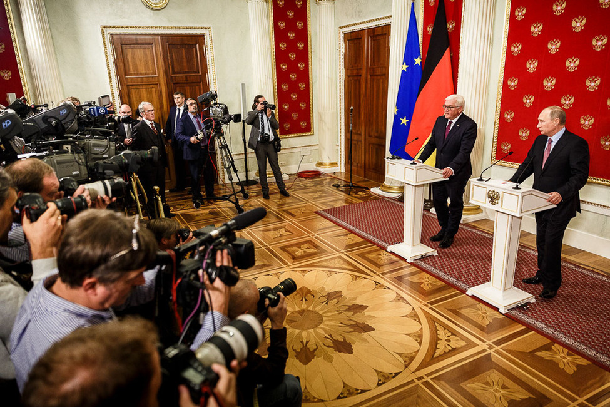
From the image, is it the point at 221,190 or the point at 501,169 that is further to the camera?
the point at 221,190

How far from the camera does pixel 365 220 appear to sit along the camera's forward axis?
16.2 feet

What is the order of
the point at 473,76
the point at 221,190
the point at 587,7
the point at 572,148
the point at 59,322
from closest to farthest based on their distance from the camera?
the point at 59,322, the point at 572,148, the point at 587,7, the point at 473,76, the point at 221,190

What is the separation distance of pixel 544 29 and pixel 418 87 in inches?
56.4

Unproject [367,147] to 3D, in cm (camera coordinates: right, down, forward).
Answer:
(104, -93, 688)

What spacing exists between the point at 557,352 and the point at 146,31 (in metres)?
6.10

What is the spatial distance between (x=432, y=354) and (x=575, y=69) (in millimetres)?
2952

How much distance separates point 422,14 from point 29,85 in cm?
507

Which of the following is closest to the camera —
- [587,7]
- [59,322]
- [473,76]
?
[59,322]

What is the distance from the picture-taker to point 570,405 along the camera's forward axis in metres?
2.10

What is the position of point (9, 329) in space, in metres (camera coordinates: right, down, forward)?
(-0.92, 0.39, 1.29)

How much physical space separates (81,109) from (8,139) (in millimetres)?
2000

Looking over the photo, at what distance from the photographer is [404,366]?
2.42 metres

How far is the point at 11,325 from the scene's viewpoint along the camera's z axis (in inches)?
50.9

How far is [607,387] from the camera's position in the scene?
7.24 feet

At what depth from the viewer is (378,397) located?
219 centimetres

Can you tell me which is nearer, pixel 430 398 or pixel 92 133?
pixel 430 398

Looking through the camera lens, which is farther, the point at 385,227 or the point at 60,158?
the point at 385,227

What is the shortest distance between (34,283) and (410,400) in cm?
183

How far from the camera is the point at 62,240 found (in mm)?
1076

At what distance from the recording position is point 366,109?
6680mm

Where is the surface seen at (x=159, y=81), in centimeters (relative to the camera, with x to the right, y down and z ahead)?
(-215, -181, 611)

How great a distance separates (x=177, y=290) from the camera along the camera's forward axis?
1245mm
